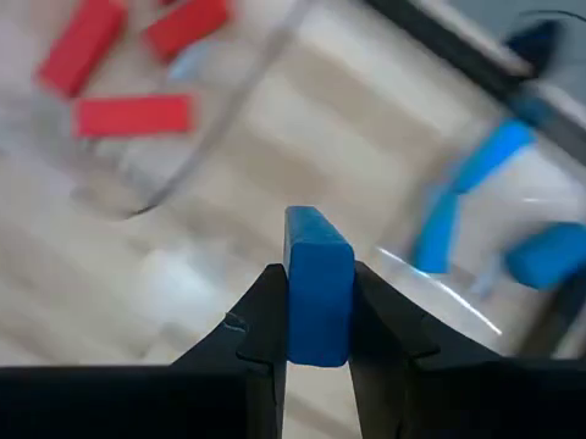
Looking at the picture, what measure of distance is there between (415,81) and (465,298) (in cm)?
19.8

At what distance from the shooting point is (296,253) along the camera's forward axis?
0.292 feet

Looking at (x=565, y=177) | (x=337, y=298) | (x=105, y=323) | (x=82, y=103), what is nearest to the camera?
(x=337, y=298)

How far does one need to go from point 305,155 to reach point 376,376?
0.278m

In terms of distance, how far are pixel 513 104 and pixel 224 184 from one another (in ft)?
0.847

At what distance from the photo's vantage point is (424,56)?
348 millimetres

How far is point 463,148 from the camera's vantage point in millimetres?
354

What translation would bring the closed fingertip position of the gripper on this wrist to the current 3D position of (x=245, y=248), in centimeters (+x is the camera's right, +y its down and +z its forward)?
(-4.8, 0.7, 23.0)

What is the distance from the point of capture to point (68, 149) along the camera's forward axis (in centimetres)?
32.2

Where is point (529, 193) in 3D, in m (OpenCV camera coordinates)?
(0.213, -0.024, 0.361)

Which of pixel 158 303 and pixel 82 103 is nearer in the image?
pixel 82 103

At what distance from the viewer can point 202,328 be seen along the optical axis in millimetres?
338

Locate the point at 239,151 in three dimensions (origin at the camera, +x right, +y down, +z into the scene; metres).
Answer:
(-0.045, -0.058, 0.336)

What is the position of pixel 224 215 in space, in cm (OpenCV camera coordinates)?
(-5.9, -0.4, 33.7)

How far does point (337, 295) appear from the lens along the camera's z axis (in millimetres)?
91

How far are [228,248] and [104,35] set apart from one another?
196mm

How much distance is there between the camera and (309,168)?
342mm

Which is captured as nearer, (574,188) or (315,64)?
(315,64)

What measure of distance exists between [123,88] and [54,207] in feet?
0.377

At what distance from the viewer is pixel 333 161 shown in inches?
13.54

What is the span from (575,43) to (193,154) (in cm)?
35.3

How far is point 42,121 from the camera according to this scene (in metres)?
0.319

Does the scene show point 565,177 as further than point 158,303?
Yes

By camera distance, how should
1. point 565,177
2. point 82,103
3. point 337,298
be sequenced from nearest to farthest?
point 337,298
point 82,103
point 565,177

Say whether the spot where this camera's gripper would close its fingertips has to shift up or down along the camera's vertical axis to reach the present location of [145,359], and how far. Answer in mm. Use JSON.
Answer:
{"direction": "down", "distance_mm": 102}

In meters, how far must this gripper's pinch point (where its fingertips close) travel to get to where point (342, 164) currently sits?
0.247

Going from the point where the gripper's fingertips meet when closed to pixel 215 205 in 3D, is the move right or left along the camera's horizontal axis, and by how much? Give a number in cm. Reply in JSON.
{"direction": "left", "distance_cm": 7.4}
